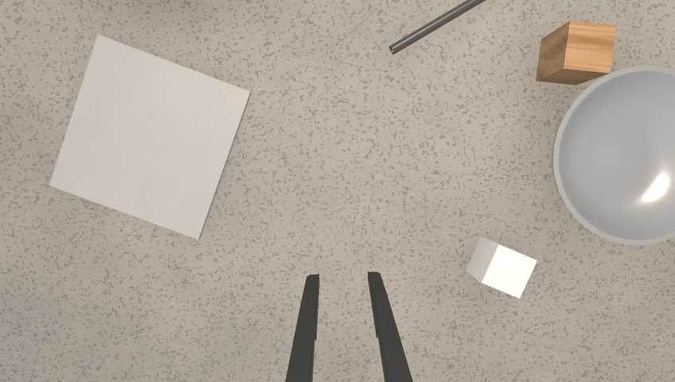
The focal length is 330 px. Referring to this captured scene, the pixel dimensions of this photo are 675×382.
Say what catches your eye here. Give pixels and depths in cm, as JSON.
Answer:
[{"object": "bowl", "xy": [620, 156], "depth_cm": 20.9}, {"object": "cube", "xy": [501, 267], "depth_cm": 19.2}, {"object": "tile", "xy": [149, 138], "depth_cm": 20.8}]

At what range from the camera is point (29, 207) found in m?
0.21

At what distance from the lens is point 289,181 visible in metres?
0.21

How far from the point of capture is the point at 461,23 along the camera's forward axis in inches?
8.18

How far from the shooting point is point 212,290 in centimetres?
21.7

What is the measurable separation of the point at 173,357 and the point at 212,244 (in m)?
0.08

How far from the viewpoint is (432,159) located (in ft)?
0.70

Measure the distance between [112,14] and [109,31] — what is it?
0.01 metres

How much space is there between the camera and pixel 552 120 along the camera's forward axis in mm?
212

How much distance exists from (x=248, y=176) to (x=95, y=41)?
0.12 metres

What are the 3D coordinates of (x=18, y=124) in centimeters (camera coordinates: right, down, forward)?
(-20.1, -4.2, 21.0)

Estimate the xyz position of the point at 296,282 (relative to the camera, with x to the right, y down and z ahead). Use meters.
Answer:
(-0.027, 0.059, 0.217)

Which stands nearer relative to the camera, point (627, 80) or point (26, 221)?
point (627, 80)

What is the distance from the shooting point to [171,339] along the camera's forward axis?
0.719 feet

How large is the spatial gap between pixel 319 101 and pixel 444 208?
0.343 feet

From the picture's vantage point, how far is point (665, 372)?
0.22m

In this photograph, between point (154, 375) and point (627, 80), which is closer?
point (627, 80)
